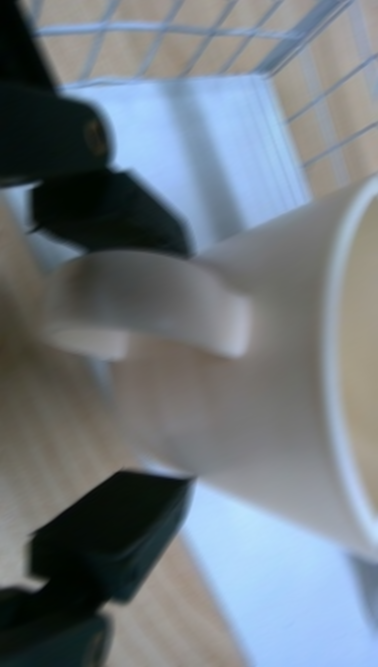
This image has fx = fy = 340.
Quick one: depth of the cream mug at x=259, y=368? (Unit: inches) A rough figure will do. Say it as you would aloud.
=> Two inches
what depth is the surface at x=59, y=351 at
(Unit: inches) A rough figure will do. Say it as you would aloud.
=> Five inches
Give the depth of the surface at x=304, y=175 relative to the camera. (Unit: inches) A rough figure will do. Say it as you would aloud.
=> Nine inches
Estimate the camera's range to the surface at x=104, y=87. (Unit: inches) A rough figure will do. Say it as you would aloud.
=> Five inches
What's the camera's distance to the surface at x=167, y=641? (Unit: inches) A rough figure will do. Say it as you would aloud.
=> Six inches
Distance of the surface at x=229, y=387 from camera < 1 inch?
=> No
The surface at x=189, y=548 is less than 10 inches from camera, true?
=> Yes
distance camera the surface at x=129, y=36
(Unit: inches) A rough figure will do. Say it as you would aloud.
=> Six inches
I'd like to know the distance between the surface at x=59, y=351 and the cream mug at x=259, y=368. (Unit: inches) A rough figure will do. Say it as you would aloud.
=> Four inches
